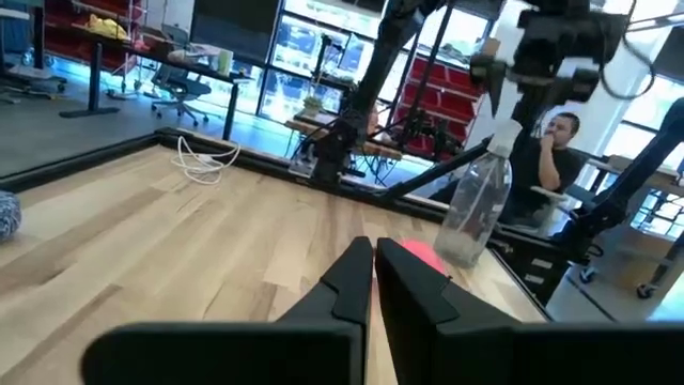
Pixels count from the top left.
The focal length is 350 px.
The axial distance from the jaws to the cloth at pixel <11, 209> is 228 millimetres.
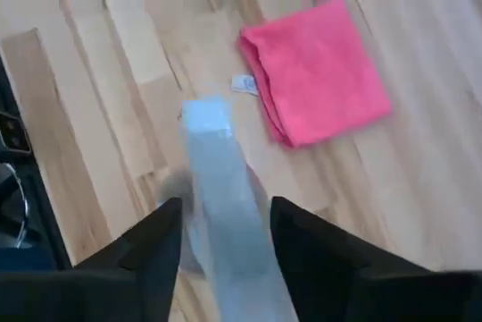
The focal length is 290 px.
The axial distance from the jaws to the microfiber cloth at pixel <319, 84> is 242 millimetres.
